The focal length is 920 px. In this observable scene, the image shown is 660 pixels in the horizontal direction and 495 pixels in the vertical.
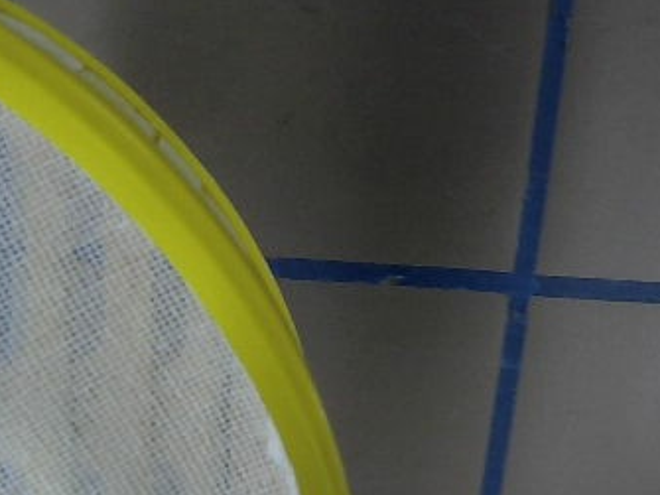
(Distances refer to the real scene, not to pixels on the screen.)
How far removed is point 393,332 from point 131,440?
0.260 metres

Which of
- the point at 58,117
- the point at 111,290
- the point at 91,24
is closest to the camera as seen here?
the point at 58,117

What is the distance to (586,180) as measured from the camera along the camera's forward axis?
1.358 ft

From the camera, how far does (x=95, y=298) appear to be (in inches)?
6.46

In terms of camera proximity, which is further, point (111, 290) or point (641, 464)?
point (641, 464)

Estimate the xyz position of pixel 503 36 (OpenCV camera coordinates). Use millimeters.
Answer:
(73, -90, 398)

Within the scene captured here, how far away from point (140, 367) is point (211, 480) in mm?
25

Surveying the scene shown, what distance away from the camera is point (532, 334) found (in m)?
0.428

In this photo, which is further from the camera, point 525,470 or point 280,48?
point 525,470

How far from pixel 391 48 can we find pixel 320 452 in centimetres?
28.7

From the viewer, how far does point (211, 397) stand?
166 mm

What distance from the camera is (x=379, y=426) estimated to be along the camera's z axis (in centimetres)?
43.3

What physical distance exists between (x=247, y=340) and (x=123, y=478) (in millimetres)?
62

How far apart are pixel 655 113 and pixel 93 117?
1.117 feet

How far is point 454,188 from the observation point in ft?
1.347

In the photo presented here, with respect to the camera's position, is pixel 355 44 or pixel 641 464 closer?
pixel 355 44

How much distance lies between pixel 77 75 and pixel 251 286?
3.7 cm

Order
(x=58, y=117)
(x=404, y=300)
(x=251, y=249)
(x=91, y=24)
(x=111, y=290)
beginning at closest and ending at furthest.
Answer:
(x=58, y=117) < (x=251, y=249) < (x=111, y=290) < (x=91, y=24) < (x=404, y=300)

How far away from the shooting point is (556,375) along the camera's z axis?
43.3 centimetres

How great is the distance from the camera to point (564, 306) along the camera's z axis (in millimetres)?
426

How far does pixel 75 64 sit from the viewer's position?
13.1cm

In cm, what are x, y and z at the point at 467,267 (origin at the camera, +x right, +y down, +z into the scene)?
(6.2, 0.9, 41.9)

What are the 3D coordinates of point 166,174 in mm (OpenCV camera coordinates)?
(-22, -10, 122)
